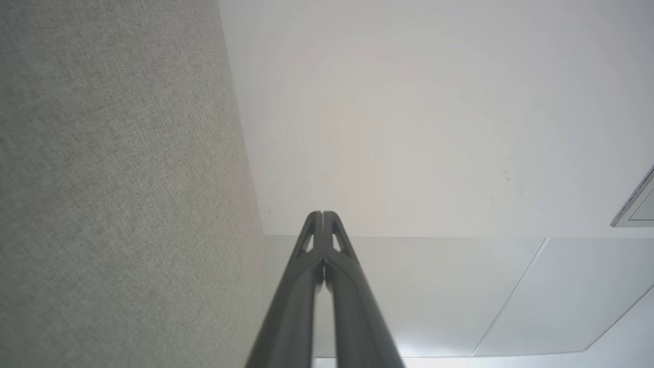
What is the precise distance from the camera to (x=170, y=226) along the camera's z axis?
20.0 cm

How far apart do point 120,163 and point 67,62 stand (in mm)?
60

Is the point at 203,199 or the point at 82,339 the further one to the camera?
the point at 203,199

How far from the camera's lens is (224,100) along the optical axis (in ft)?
1.050

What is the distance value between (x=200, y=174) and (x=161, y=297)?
0.363 feet

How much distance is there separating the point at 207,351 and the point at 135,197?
7.53 inches

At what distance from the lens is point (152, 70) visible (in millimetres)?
182

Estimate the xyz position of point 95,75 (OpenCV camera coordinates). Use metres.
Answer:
(-0.129, -0.056, 0.136)

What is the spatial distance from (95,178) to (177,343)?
0.515 ft

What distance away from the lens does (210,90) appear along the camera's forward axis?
0.279 metres

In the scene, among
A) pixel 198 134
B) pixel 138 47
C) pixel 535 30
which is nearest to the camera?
pixel 138 47

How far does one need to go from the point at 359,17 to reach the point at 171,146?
0.343 m

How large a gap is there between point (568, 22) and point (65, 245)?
64.8cm

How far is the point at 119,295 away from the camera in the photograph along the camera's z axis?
0.495 ft

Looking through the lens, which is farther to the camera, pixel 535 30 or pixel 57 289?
pixel 535 30

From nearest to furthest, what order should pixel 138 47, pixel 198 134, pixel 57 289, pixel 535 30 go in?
1. pixel 57 289
2. pixel 138 47
3. pixel 198 134
4. pixel 535 30

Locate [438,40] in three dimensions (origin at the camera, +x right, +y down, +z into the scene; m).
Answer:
(0.185, -0.220, 0.400)

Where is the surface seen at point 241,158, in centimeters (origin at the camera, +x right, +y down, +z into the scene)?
(-12.5, -2.5, 37.8)

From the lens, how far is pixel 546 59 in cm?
40.8

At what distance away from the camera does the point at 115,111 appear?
14.9 cm

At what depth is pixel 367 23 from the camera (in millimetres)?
394

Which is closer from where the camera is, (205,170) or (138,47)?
(138,47)

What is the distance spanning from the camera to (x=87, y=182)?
13.2 centimetres
